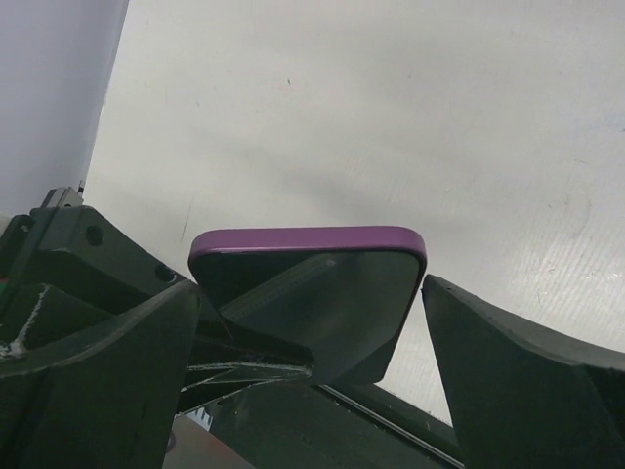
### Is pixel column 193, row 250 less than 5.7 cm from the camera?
no

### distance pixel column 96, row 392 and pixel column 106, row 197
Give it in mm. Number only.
552

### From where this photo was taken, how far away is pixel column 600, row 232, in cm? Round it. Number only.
31

